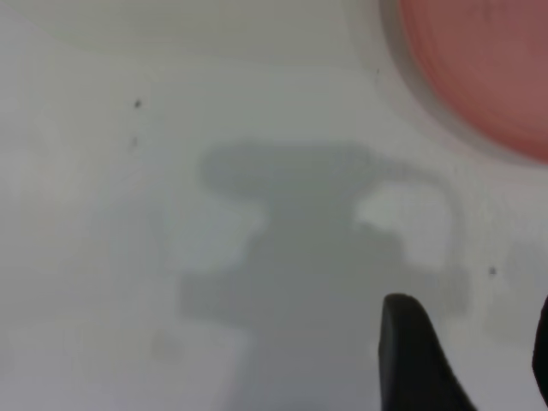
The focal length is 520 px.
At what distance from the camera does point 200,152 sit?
295 mm

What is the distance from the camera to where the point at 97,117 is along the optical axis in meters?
0.297

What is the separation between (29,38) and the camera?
0.297 meters

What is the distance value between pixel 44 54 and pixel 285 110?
0.138 metres

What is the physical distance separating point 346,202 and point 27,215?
18.0 centimetres

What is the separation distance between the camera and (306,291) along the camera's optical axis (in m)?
0.296

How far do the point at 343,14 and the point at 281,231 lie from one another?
4.91 inches

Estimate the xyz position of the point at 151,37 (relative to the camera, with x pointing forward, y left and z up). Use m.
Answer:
(0.294, 0.072, 0.097)

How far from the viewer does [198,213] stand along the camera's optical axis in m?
0.297

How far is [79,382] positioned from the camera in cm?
30.3

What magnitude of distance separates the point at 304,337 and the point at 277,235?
60 mm

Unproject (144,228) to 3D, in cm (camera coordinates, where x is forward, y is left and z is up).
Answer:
(29.8, 7.7, -0.9)

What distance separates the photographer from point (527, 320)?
291 millimetres

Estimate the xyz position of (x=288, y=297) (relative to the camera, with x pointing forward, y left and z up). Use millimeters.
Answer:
(296, -5, -49)

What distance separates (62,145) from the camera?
0.298 m

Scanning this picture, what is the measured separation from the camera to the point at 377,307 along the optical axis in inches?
11.60

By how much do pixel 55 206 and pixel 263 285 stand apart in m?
0.126

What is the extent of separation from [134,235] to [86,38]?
0.370ft
